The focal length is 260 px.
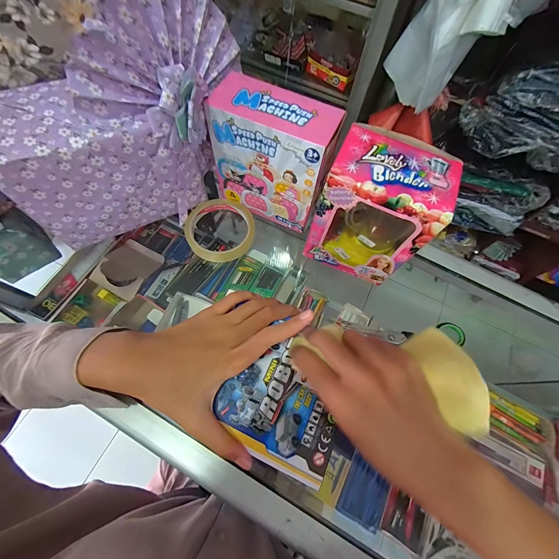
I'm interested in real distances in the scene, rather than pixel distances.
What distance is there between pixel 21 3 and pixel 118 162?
138mm

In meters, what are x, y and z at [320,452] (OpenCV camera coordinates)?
(0.034, 0.144, 0.218)

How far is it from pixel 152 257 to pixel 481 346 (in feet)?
5.785

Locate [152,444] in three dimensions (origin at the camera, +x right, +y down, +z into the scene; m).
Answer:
(-0.134, 0.174, 0.276)

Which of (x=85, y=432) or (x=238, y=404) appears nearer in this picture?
(x=238, y=404)

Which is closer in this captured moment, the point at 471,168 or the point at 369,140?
the point at 369,140

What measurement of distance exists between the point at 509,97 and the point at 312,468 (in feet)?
3.112

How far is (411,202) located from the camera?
218mm

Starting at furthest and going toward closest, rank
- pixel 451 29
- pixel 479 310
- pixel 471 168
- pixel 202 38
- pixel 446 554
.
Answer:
pixel 479 310, pixel 471 168, pixel 451 29, pixel 446 554, pixel 202 38

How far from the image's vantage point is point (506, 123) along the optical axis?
71.0cm

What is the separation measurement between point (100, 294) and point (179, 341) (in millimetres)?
376

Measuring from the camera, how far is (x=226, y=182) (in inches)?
13.49

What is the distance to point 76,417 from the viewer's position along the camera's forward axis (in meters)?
0.381

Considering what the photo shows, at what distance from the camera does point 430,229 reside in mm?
228

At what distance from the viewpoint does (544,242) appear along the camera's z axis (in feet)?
3.710

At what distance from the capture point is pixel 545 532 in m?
0.153

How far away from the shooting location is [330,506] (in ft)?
1.337

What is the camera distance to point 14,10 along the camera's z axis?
224 mm

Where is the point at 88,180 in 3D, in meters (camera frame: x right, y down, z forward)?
(-0.188, -0.097, 0.258)

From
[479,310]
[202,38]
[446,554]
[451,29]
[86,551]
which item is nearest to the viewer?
[86,551]

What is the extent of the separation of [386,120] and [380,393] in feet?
2.994

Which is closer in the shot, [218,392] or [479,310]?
[218,392]

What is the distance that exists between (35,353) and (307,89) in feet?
3.347
